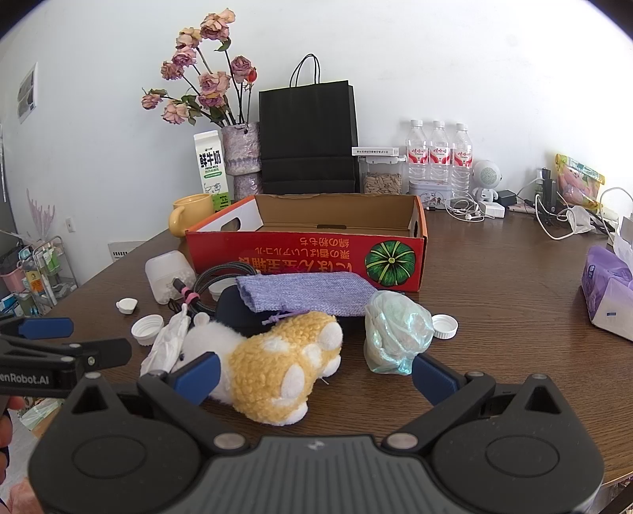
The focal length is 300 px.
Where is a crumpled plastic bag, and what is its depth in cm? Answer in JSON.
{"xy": [396, 332], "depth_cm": 21.3}
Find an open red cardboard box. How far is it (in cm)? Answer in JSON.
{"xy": [305, 257], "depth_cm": 35.6}
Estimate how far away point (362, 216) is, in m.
0.537
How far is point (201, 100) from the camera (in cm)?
59.3
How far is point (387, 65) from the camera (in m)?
0.623
